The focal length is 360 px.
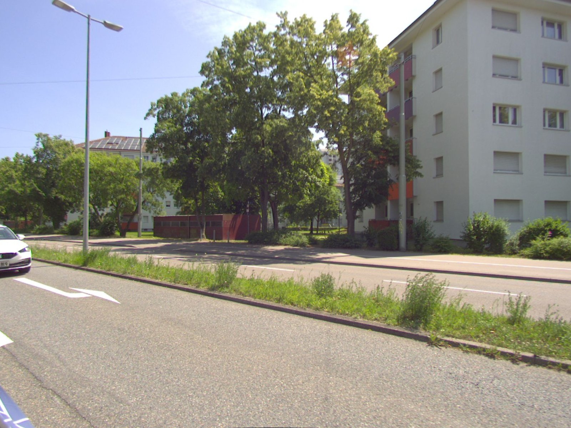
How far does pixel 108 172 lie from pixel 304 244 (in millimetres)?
22833

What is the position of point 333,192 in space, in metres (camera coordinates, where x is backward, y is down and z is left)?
(-57.66, -3.43, -7.67)

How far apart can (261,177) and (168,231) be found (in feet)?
53.4

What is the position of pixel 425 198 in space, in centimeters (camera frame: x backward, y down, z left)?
(-2328, -98, -902)

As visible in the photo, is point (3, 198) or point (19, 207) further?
point (3, 198)

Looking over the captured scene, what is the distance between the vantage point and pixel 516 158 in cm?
2090

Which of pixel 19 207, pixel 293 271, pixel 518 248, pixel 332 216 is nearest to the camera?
pixel 293 271

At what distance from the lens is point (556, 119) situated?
71.7ft

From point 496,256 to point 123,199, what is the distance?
3170cm

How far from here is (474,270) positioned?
36.9 feet

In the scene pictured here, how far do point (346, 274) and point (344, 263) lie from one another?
2.85 metres

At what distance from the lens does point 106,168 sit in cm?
3733

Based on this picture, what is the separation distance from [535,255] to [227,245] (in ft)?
59.0

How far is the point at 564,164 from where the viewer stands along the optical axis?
2187cm

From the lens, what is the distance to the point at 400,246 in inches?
698

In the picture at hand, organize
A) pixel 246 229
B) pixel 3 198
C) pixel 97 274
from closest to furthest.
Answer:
pixel 97 274 < pixel 246 229 < pixel 3 198

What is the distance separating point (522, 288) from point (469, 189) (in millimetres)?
12271

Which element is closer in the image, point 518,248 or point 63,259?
point 63,259

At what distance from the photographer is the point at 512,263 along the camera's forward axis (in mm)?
12940

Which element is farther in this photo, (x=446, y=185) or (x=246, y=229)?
(x=246, y=229)

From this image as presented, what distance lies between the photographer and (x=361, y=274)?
10812 millimetres

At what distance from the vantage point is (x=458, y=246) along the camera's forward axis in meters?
16.5

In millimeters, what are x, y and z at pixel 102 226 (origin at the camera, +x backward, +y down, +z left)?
(-37993, 1338, 19829)
